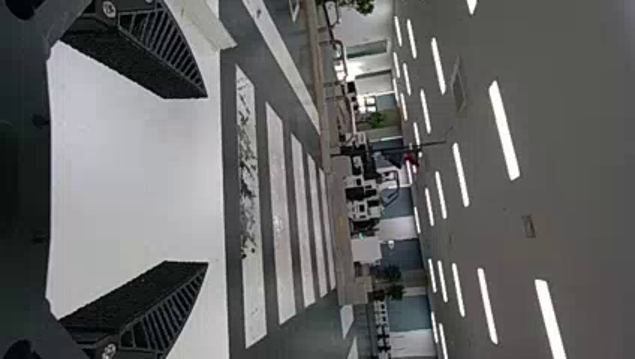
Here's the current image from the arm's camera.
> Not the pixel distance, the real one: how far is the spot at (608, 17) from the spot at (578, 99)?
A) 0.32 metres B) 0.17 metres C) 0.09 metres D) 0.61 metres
D)
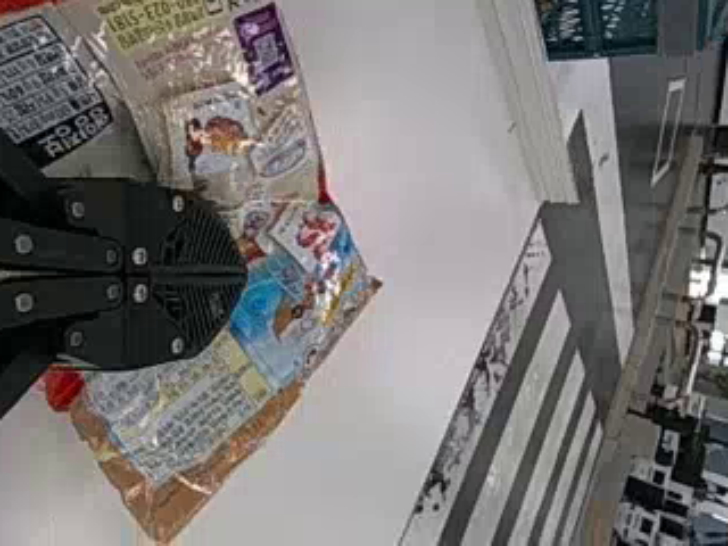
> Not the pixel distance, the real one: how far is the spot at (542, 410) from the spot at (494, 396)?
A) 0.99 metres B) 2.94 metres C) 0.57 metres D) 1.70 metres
A)
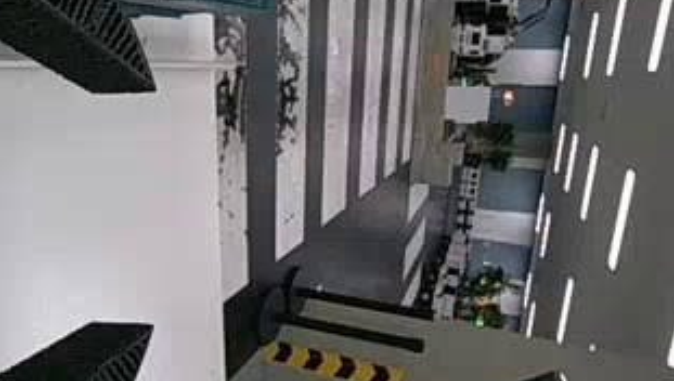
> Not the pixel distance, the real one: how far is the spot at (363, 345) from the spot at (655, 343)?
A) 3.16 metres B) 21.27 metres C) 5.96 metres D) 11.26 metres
A)
